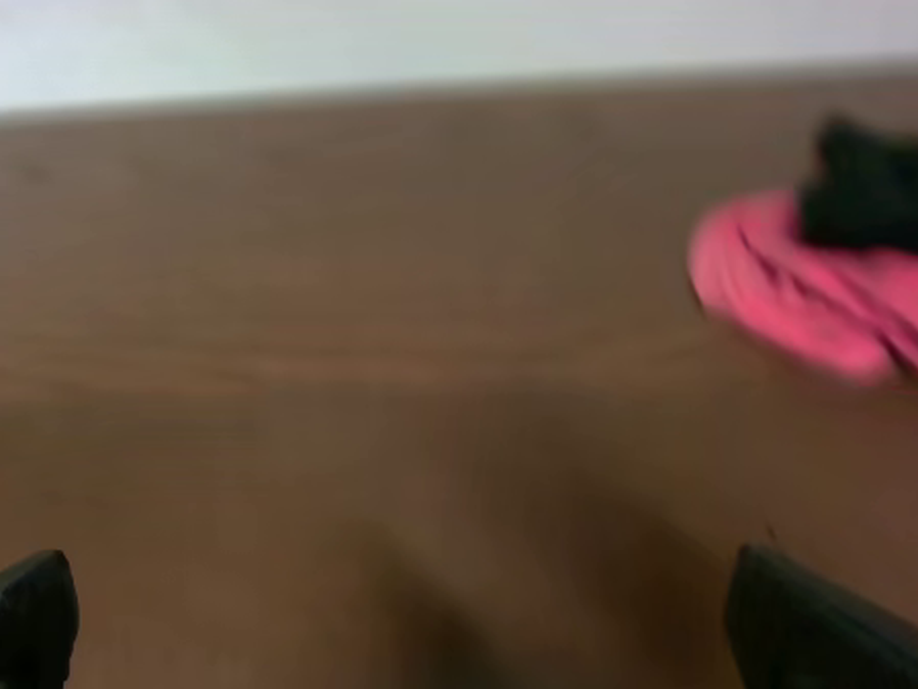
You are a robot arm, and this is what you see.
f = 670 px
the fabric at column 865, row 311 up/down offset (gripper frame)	down by 0.032 m
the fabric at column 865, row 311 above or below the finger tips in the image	above
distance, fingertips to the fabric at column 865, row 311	0.295 m
